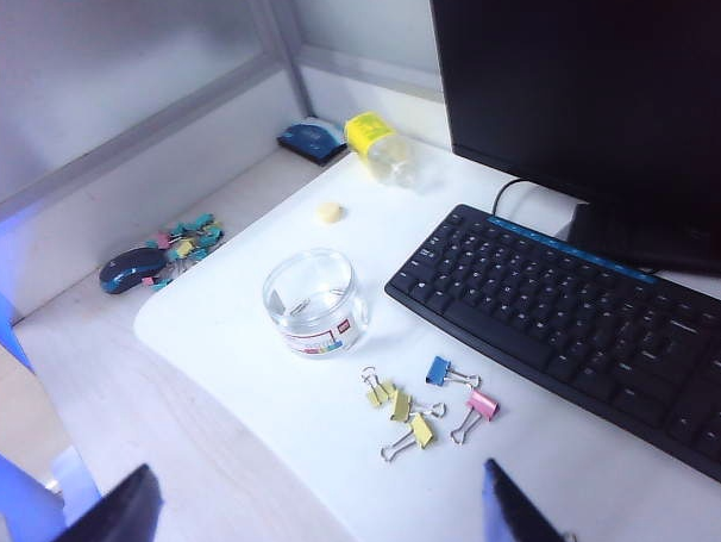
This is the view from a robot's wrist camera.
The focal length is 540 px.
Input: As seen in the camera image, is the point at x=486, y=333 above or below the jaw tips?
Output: above
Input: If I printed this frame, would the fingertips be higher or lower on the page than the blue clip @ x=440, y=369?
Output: lower
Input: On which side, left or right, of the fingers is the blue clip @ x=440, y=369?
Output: right
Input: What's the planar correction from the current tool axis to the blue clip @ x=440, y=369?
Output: right 65 millimeters, down 278 millimeters
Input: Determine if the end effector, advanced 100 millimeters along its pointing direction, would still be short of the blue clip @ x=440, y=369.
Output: yes
